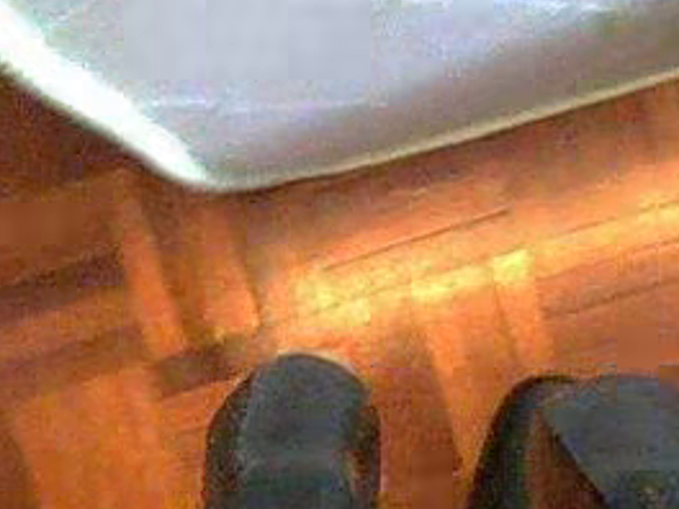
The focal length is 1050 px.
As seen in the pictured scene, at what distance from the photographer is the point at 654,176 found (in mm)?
629

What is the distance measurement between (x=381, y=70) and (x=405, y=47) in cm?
2.4

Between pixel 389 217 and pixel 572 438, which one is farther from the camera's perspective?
pixel 389 217

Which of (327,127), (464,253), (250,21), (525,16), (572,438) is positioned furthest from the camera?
(464,253)

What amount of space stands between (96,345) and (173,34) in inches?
14.53

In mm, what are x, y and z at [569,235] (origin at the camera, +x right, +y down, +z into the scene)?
(138, -11, 629)

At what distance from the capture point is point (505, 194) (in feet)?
2.093

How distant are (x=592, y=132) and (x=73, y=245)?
327 mm

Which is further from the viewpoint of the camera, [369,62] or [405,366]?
[405,366]

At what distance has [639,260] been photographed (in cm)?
63.0

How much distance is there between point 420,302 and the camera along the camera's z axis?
0.636 meters

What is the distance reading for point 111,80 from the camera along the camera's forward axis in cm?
34.4

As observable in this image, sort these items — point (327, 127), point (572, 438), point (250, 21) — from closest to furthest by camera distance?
point (572, 438) < point (250, 21) < point (327, 127)

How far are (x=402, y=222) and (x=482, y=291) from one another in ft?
0.209

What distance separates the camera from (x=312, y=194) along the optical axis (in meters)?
0.649

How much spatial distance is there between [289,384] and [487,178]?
0.562 metres

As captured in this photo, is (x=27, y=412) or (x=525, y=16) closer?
(x=525, y=16)

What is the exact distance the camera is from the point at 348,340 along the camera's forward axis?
0.638 metres

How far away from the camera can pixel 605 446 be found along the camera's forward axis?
80 mm

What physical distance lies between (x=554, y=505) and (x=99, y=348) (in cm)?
59.3

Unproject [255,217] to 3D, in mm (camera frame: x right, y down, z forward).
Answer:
(-52, -22, 650)

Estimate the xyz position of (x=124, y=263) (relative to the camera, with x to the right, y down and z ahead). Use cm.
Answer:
(-13.3, 0.7, 65.4)

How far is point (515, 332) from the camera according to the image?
0.632 metres
